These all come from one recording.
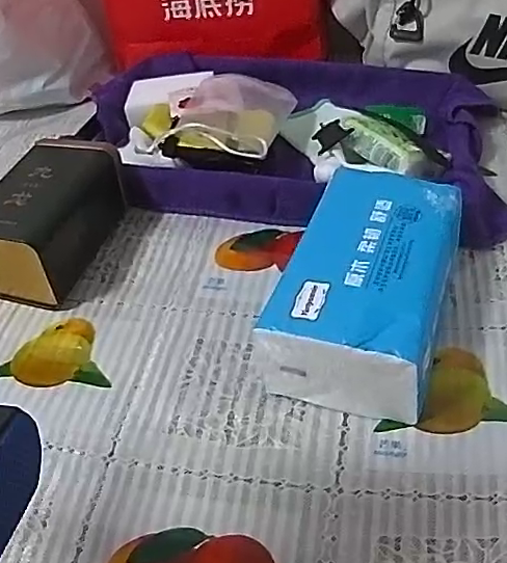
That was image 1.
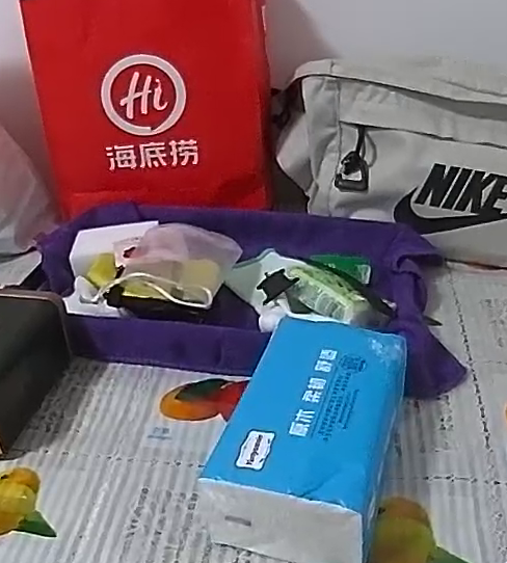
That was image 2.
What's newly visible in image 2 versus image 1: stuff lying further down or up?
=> Up.
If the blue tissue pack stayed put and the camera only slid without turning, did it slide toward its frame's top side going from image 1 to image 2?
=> Yes.
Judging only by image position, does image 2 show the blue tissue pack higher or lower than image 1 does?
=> Lower.
